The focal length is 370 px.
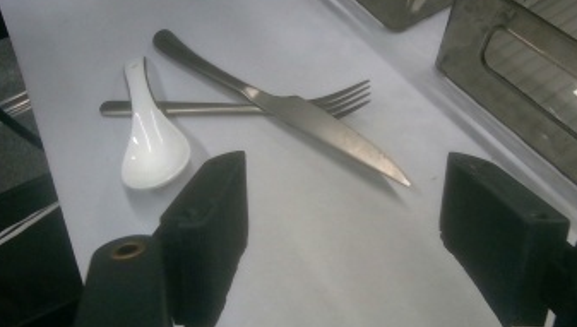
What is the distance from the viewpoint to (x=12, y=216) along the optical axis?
1.198 ft

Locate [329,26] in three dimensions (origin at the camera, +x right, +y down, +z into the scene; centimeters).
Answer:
(3.3, -11.0, 29.6)

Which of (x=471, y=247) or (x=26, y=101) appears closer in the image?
(x=471, y=247)

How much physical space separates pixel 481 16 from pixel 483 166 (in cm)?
15.3

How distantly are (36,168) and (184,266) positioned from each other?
3.926 ft

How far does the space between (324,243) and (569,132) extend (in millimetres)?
145

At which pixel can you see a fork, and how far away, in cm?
(339, 101), 24.8 cm

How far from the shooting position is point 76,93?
0.945 ft

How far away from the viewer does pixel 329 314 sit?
0.621 feet

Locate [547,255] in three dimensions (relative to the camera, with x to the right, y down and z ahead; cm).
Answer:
(4.9, 1.7, 6.7)

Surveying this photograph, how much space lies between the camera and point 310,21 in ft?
0.99

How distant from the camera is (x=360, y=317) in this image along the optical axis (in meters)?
0.19

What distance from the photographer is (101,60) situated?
30.3 centimetres

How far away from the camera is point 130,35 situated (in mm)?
315

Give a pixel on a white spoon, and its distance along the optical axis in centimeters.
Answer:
(153, 148), 23.8 centimeters

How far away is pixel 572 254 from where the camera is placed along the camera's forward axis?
64mm

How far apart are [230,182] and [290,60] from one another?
0.21 meters

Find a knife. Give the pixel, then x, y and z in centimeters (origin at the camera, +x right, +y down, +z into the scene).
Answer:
[291,110], at (0.3, -3.5, 24.7)

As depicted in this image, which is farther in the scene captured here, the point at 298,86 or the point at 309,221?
the point at 298,86

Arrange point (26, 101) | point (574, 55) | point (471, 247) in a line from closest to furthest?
1. point (471, 247)
2. point (574, 55)
3. point (26, 101)
